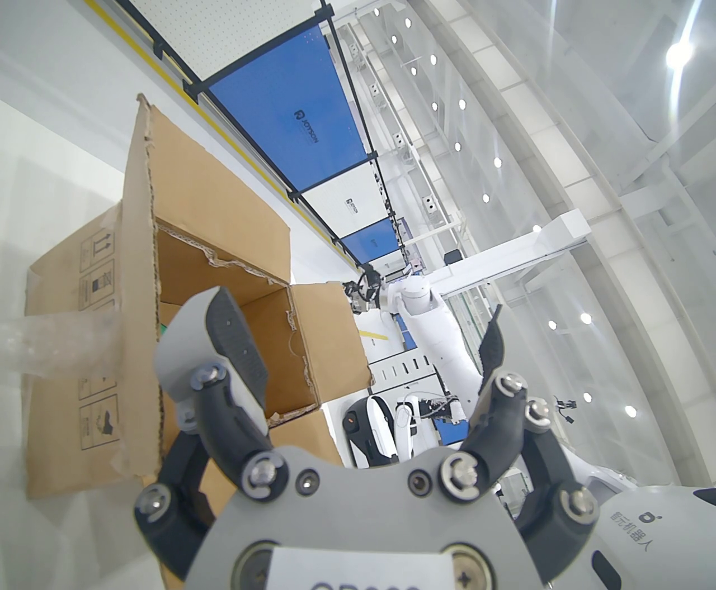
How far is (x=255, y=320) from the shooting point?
1.623ft

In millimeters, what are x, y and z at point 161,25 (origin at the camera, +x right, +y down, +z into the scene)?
(-1254, -1660, 1470)

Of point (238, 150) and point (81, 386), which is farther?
point (238, 150)

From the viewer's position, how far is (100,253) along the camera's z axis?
0.226m

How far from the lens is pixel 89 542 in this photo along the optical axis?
0.751ft

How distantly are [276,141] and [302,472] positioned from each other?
9.675ft

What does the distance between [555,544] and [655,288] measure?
5.728 metres

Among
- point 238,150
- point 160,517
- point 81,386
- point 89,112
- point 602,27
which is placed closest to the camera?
point 160,517

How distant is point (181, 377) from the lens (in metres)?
0.082

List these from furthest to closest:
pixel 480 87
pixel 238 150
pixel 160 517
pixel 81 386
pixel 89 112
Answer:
pixel 480 87
pixel 238 150
pixel 89 112
pixel 81 386
pixel 160 517

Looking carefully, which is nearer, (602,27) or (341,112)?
(341,112)

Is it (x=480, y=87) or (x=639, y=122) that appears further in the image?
(x=480, y=87)

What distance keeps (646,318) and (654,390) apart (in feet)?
4.136

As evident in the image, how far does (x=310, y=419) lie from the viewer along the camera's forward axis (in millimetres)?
402

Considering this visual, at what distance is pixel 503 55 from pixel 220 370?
6843 mm

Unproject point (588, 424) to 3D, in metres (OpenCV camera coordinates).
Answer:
(4.569, 2.670, 5.188)

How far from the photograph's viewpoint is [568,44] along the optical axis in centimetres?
346.3

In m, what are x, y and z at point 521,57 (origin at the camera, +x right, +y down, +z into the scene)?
(2.698, -4.121, 4.304)

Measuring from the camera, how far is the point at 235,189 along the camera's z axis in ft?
1.256

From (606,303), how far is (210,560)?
5973 mm

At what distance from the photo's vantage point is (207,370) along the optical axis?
0.080 meters

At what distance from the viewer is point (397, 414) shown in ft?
7.477

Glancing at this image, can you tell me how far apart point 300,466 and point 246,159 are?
286.6 cm
